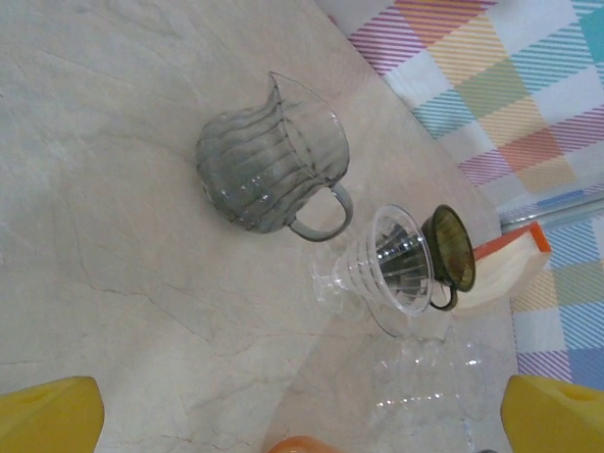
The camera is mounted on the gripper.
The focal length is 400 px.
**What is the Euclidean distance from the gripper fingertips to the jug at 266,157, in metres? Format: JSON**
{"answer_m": 0.220}

